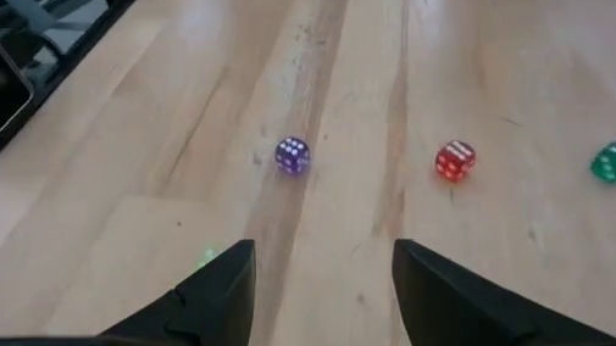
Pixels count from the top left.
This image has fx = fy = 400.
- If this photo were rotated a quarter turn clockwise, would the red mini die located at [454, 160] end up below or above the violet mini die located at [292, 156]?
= below
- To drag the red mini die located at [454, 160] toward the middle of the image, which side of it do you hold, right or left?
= left
